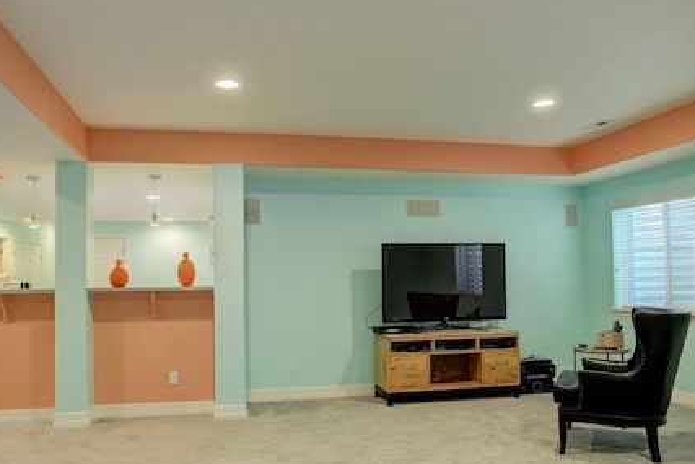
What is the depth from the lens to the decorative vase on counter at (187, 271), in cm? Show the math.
Edge pixels: (186, 252), (186, 287)
Physical size across the line of sight ≈ 33.1 cm
Size in the image = 287 - 252 = 35 px
Focal length ≈ 510 px
Depth = focal length · physical size / size in the image = 510 · 33.1 / 35 = 482.3 cm
